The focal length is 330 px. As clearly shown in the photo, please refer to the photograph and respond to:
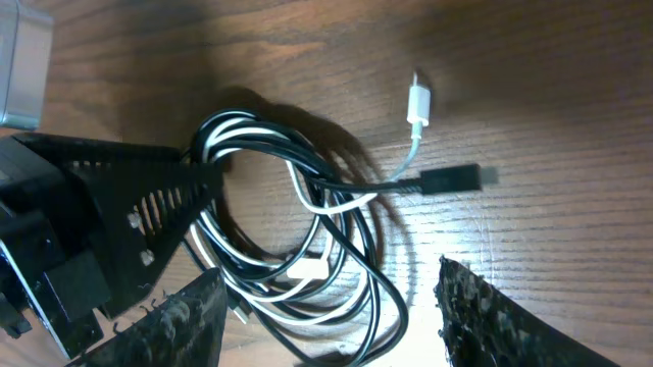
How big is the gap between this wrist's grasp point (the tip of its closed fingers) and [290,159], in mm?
86

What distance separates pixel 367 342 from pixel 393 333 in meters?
0.02

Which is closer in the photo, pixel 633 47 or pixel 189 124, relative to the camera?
pixel 633 47

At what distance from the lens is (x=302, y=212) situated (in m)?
0.19

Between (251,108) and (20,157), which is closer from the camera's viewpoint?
(20,157)

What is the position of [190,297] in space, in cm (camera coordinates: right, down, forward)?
(-3.0, 2.6, 7.5)

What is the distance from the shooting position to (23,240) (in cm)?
10.2

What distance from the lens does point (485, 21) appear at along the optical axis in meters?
0.14

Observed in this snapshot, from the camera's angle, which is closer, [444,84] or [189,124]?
[444,84]

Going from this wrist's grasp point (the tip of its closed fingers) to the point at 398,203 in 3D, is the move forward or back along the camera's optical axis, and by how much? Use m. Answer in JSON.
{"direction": "forward", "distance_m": 0.076}

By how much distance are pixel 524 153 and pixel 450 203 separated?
0.128ft

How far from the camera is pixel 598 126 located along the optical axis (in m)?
0.13

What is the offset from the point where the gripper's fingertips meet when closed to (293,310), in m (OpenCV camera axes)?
(-0.019, 0.047, 0.115)

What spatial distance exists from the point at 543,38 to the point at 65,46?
0.974 feet

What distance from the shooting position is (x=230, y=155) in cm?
20.4

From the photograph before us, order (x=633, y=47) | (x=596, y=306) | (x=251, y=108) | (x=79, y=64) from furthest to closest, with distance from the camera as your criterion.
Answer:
1. (x=79, y=64)
2. (x=251, y=108)
3. (x=596, y=306)
4. (x=633, y=47)

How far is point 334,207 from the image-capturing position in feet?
0.55

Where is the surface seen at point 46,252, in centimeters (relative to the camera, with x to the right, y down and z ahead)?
(-9.0, 2.3, 10.6)

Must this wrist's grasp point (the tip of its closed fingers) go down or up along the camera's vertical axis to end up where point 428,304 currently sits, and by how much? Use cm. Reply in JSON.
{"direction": "down", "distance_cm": 3.1}

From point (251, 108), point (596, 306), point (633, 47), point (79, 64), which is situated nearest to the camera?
point (633, 47)

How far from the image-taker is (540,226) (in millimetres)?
148

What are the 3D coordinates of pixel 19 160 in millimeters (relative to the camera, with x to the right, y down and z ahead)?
(-120, -9, 130)

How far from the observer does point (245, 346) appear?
0.24m

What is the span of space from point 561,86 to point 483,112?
0.03 meters

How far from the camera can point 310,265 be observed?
198mm

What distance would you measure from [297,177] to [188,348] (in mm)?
114
